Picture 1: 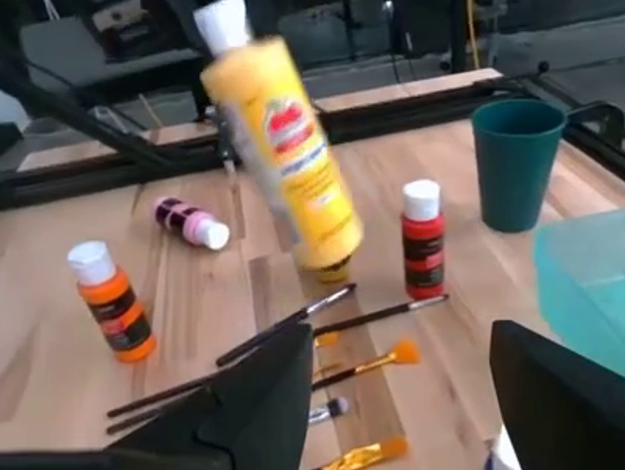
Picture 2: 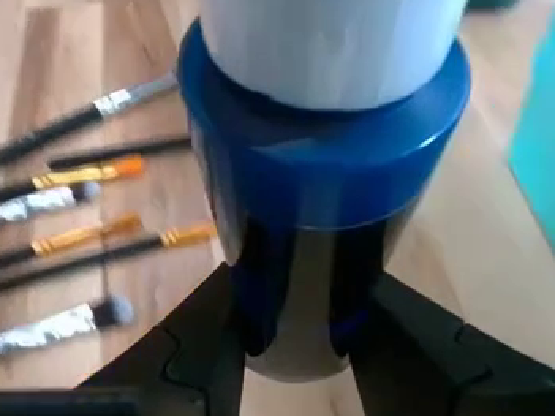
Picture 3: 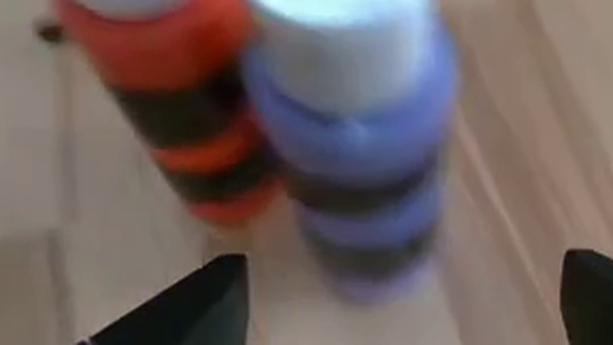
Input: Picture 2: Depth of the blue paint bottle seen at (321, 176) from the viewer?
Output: around 0.048 meters
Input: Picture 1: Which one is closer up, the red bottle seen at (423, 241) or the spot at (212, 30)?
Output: the spot at (212, 30)
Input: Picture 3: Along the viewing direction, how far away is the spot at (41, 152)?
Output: around 0.203 meters
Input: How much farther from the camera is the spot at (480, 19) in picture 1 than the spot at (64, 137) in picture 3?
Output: 3.009 meters
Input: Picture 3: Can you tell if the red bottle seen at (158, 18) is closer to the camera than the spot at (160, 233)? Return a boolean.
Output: true
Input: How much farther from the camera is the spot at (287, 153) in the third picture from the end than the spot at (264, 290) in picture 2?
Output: 0.225 meters
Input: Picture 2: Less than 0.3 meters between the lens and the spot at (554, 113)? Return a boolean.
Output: true
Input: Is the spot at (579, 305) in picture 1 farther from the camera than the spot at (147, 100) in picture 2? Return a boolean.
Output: true
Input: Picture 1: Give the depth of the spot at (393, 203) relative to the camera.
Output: around 0.551 meters
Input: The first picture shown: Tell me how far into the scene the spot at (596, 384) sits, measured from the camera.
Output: around 0.069 meters
